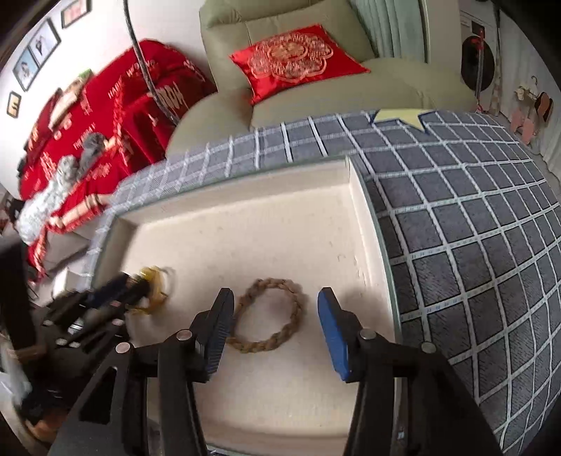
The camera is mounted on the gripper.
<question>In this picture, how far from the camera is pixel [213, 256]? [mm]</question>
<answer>~188 millimeters</answer>
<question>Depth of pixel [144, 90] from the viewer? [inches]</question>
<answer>~25.8 inches</answer>
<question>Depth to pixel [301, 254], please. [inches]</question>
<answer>~6.6 inches</answer>
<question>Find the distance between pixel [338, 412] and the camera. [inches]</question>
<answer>~4.0 inches</answer>
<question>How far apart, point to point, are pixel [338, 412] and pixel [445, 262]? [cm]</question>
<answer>~13.4 centimeters</answer>
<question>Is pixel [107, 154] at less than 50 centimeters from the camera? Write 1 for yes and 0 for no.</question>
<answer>0</answer>
